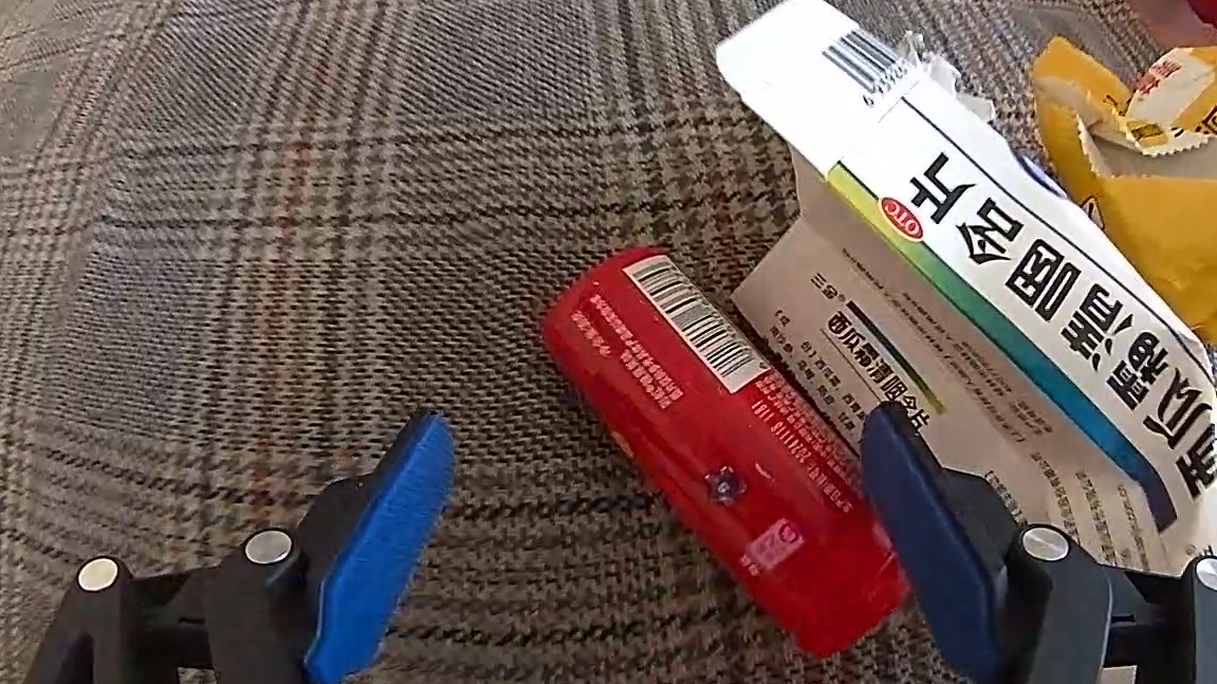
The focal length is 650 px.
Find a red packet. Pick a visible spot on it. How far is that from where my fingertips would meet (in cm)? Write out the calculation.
Where the fingertips would meet: pixel (661, 415), depth ~ 13.1 cm
Red packet: pixel (723, 463), depth ~ 11.5 cm
Forward = object depth - fingertip depth = 11.5 - 13.1 = -1.6 cm
Right of the fingertips ~ 1.1 cm
Down from the fingertips ~ 0.5 cm
Total distance = sqrt(forward**2 + right**2 + down**2) = sqrt((-1.6)**2 + 1.1**2 + 0.5**2) = 2.0 cm
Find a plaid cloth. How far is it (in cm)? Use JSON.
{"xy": [408, 115], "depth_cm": 18.4}
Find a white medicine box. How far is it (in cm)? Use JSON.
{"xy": [988, 293], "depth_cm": 10.6}
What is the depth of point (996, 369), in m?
0.109
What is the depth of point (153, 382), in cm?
13.1
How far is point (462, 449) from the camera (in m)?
0.135
